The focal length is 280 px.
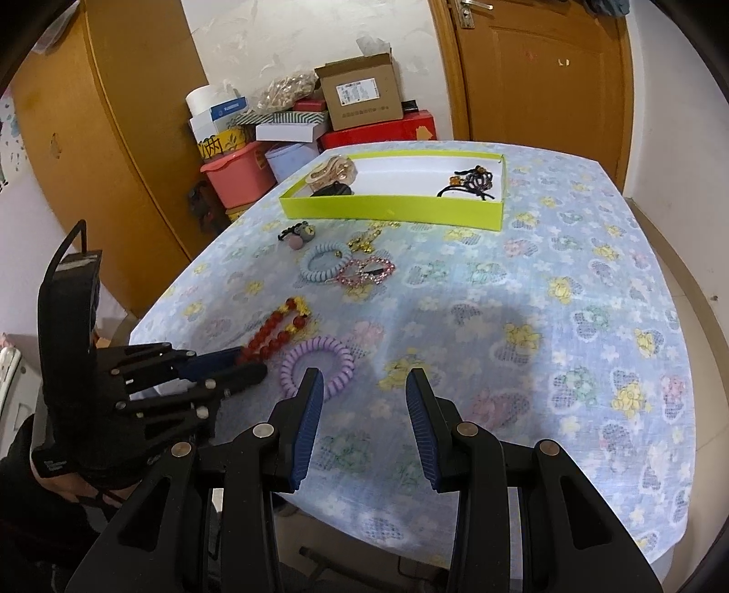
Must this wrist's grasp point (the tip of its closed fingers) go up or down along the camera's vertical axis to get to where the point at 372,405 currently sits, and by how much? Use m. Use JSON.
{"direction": "down", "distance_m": 0.025}

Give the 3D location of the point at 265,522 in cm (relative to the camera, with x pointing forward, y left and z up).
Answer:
(4.5, 2.1, -4.7)

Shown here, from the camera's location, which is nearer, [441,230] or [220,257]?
[441,230]

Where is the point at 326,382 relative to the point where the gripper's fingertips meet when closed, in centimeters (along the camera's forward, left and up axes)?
(5.4, 2.5, -1.5)

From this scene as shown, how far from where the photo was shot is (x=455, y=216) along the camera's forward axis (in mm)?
260

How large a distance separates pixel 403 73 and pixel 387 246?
94.8cm

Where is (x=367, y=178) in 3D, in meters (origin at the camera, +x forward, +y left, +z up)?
(0.395, -0.008, 0.193)

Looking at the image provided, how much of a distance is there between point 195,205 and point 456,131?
101.8cm

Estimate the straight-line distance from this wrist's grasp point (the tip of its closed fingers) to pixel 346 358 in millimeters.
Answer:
60

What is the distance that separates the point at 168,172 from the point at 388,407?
99.8 centimetres

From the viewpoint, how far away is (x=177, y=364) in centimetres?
16.7

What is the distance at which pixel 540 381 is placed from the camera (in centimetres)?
14.6

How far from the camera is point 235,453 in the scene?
0.064 meters

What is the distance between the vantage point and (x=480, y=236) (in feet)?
0.827

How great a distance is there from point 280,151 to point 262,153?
0.114 m

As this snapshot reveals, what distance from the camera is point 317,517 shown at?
12.1 centimetres

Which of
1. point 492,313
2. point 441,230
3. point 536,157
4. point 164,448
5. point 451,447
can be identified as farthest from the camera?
point 536,157

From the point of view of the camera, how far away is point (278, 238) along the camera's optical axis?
12.80 inches

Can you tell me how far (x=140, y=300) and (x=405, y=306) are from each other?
1372mm

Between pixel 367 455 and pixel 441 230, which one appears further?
pixel 441 230

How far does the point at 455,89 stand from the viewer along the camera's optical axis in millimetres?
765

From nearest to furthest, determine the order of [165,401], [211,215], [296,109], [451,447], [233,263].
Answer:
1. [451,447]
2. [165,401]
3. [233,263]
4. [296,109]
5. [211,215]

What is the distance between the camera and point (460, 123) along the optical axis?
868 millimetres

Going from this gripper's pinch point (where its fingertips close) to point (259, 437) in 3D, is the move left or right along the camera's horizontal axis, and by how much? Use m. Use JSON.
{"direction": "left", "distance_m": 0.032}

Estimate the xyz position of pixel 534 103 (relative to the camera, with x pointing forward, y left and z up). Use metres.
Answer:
(0.711, -0.658, 0.776)

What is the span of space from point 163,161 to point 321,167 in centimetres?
71.1

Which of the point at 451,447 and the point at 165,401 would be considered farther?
the point at 165,401
